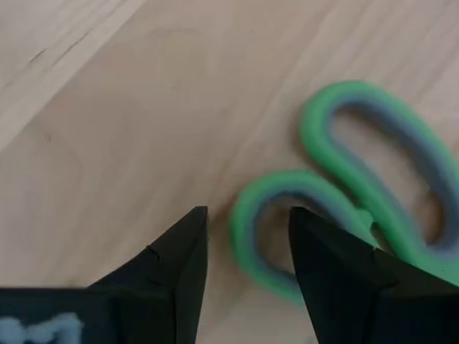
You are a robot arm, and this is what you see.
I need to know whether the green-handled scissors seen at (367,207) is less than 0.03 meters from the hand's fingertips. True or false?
false
